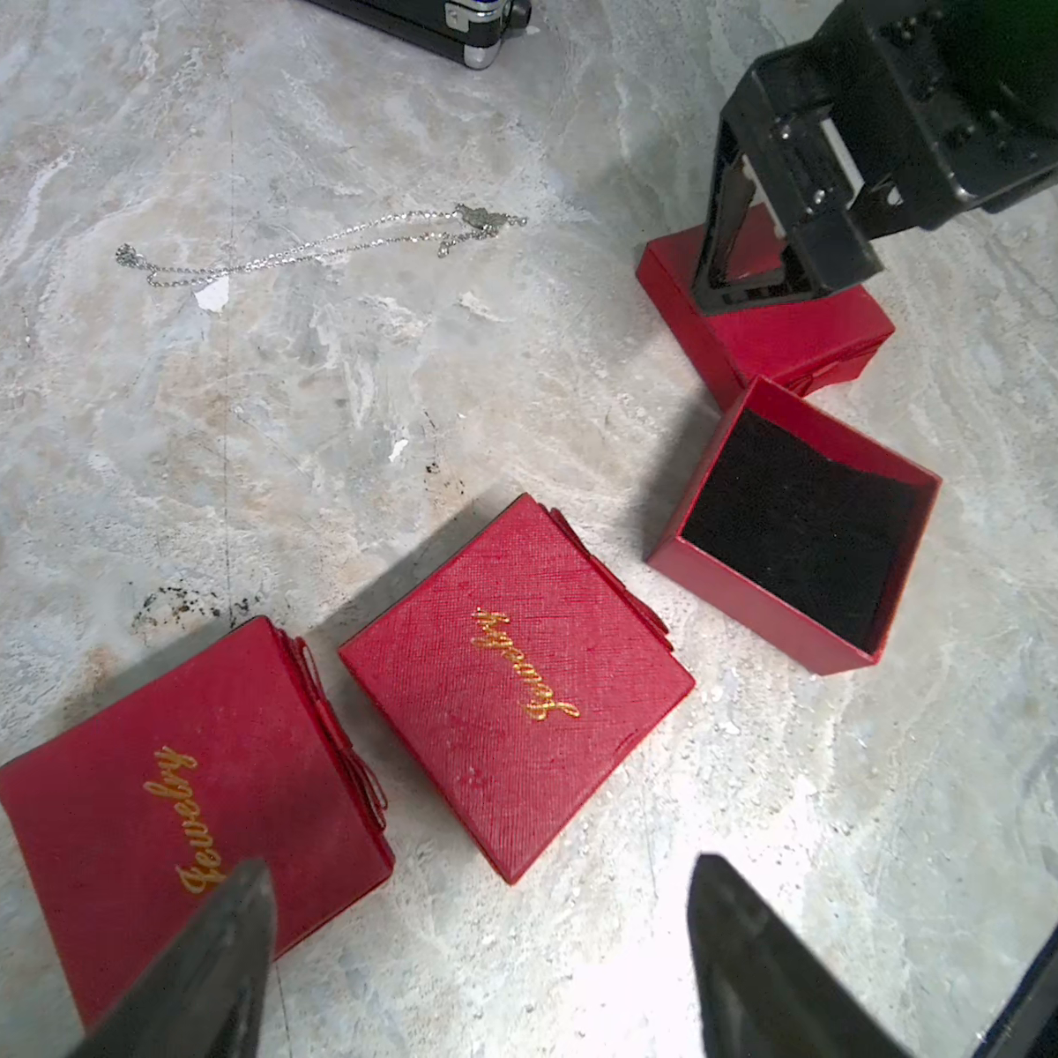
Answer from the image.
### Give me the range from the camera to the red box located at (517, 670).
It's 19.3 centimetres away.

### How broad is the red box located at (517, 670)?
I'd put it at 8.7 centimetres.

